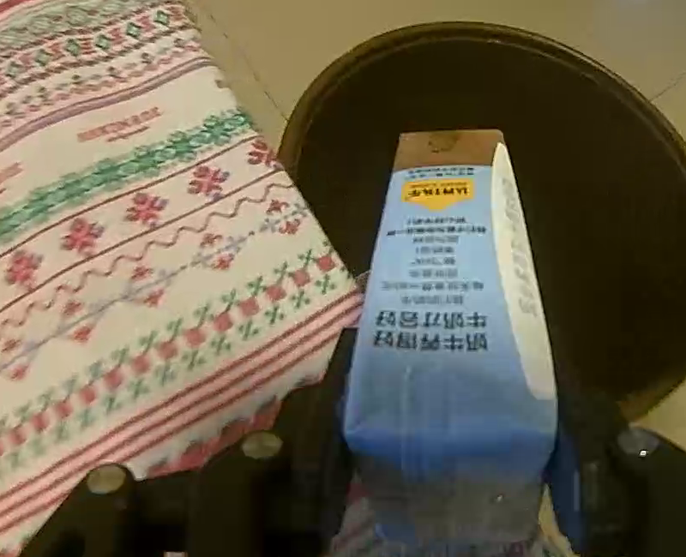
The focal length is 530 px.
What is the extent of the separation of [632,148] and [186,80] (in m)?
0.283

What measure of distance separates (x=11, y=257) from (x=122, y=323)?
0.058 meters

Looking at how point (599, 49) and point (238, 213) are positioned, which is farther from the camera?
point (599, 49)

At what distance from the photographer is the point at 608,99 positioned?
0.307m

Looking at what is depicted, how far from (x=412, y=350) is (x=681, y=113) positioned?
86.5cm

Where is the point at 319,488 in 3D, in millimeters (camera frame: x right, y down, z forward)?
(-5, 32, 77)

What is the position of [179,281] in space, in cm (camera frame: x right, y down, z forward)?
(-6.0, 0.2, 18.6)

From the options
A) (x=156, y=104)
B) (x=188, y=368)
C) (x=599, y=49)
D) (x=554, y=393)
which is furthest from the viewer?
(x=599, y=49)

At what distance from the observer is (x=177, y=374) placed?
0.171m

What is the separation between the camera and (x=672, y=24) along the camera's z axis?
2.759 ft

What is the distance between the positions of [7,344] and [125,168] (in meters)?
0.087

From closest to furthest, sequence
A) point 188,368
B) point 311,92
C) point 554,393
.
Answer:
point 554,393 < point 188,368 < point 311,92

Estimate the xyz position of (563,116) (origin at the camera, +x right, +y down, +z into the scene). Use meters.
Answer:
(0.155, -0.115, 0.337)

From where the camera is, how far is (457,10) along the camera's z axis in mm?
763

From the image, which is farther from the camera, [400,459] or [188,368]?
[188,368]

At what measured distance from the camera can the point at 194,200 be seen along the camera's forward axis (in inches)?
7.99

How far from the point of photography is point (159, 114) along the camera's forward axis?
22.2 centimetres

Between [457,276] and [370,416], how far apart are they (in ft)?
0.125

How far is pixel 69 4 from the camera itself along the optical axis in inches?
9.75

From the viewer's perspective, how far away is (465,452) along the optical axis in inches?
3.19

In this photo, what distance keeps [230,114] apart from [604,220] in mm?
282

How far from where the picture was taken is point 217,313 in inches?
7.23

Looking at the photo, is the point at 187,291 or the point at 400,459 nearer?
the point at 400,459
